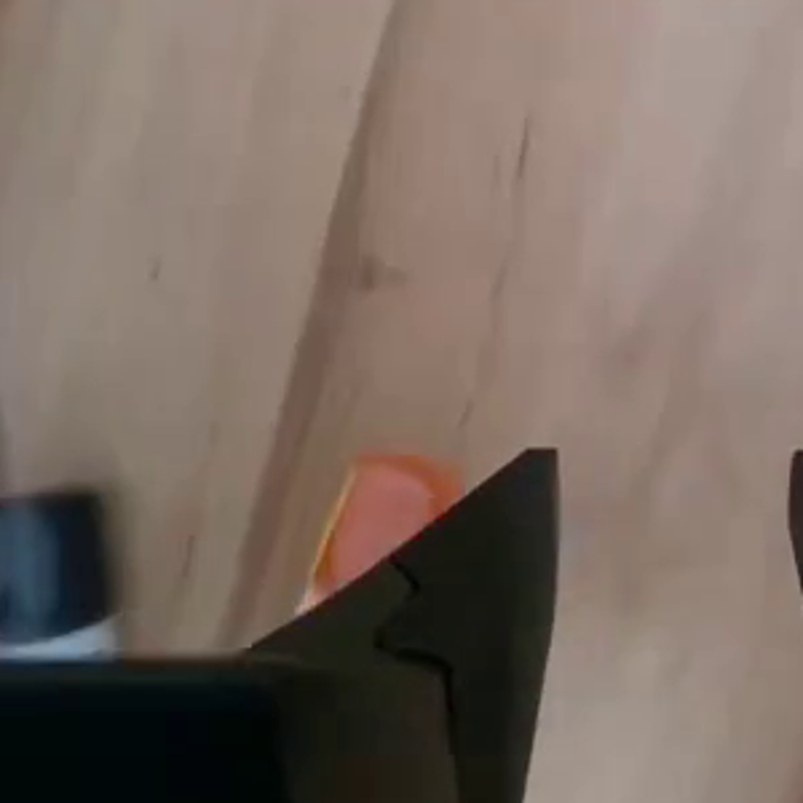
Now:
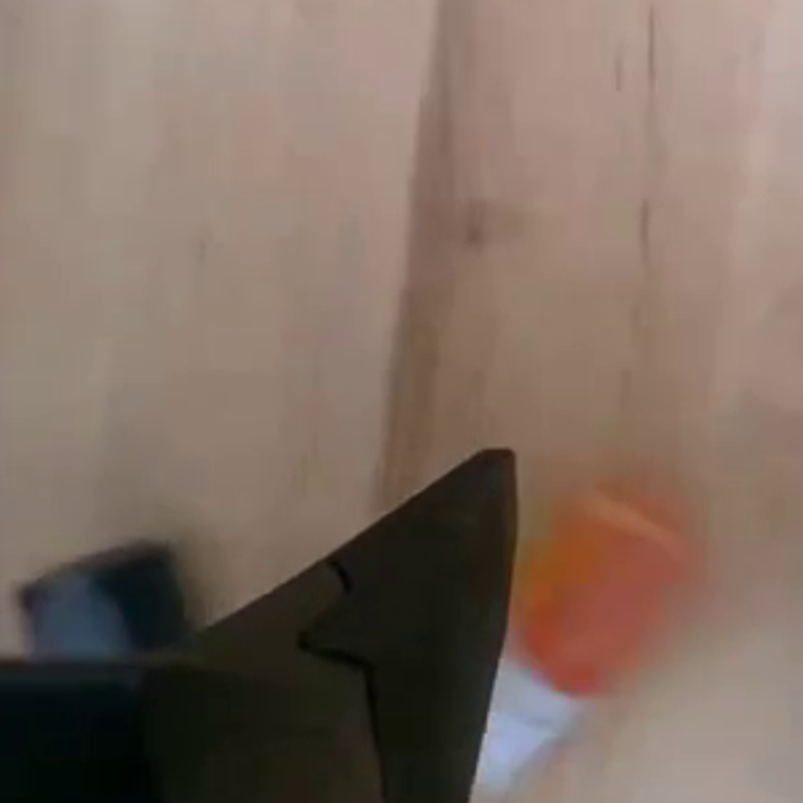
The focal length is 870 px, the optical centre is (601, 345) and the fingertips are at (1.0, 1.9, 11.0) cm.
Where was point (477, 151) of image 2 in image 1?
[378, 217]
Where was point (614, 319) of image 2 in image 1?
[465, 359]
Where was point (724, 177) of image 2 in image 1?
[563, 261]
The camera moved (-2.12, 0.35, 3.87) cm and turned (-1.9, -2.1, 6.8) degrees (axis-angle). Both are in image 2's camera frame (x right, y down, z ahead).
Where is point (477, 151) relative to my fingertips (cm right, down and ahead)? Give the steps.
In image 1: (378, 217)
Lens distortion: small
Without the rotation = (378, 217) rotated by (1.9, 2.1, -6.8) degrees = (395, 214)
Parallax in x = 395 − 477 = -82 px
Pixels from centre = 395 − 601 = -206 px
Depth = (focal length × move right − pixels from centre × move ahead) / parallax = (870 × (-2.12) − (-206) × 3.87) / (-82) = (-1844.4 − (-797.22)) / (-82) = -1047.18 / (-82) = 12.8 cm
Right of the camera = (x − centre x) × depth / focal length = (477 − 601) × 12.8 / 870 = -1.8 cm
Down from the camera = (y − centre y) × depth / focal length = (151 − 345) × 12.8 / 870 = -2.9 cm
From the fingertips = (right, down, depth) − fingertips = (-1.8, -2.9, 12.8) − (1.0, 1.9, 11.0) = (-2.8, -4.8, 1.8) cm
Between the fingers? no
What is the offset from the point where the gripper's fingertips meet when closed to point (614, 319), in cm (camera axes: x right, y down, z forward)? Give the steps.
In image 1: (465, 359)
Lens distortion: small
Without the rotation = (465, 359) rotated by (1.9, 2.1, -6.8) degrees = (498, 344)
Parallax in x = 498 − 614 = -116 px
Pixels from centre = 498 − 601 = -103 px
Depth = (focal length × move right − pixels from centre × move ahead) / parallax = (870 × (-2.12) − (-103) × 3.87) / (-116) = (-1844.4 − (-398.61)) / (-116) = -1445.79 / (-116) = 12.5 cm
Right of the camera = (x − centre x) × depth / focal length = (614 − 601) × 12.5 / 870 = 0.2 cm
Down from the camera = (y − centre y) × depth / focal length = (319 − 345) × 12.5 / 870 = -0.4 cm
From the fingertips = (right, down, depth) − fingertips = (0.2, -0.4, 12.5) − (1.0, 1.9, 11.0) = (-0.8, -2.3, 1.5) cm
Between the fingers? no
